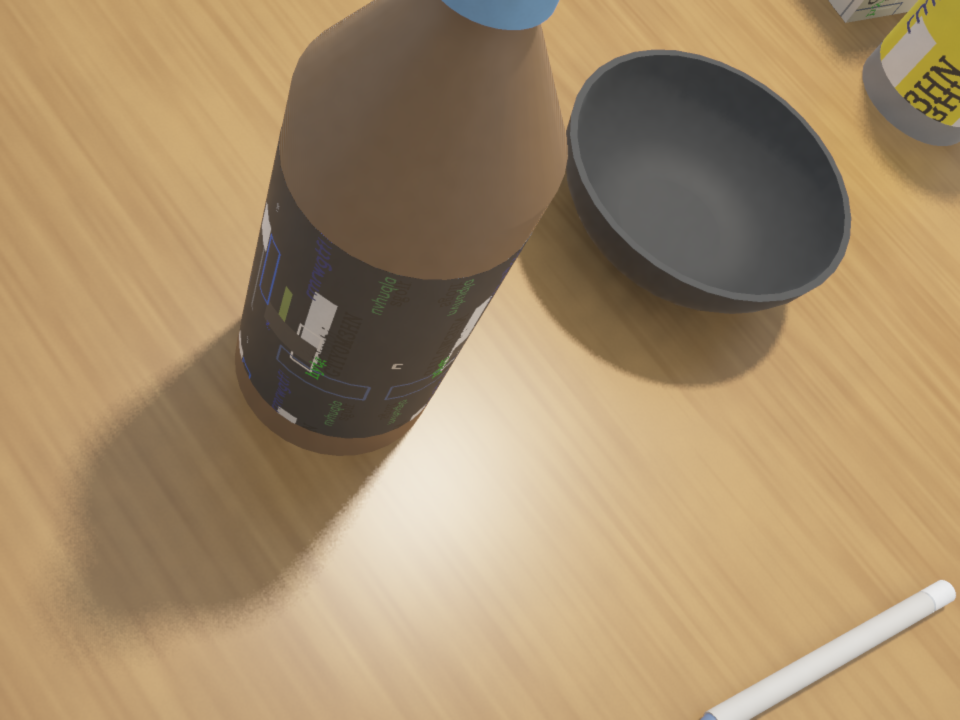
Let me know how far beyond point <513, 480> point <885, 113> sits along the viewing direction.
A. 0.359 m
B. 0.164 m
B. 0.164 m
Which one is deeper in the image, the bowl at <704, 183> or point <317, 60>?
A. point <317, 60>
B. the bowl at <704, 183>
B. the bowl at <704, 183>
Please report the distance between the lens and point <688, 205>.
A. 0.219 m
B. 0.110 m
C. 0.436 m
C. 0.436 m
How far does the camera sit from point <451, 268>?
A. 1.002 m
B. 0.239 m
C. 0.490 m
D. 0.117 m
B. 0.239 m
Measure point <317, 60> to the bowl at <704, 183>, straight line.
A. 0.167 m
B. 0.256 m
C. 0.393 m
B. 0.256 m
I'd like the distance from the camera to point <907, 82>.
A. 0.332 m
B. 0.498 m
B. 0.498 m
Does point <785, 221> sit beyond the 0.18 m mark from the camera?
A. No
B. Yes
B. Yes
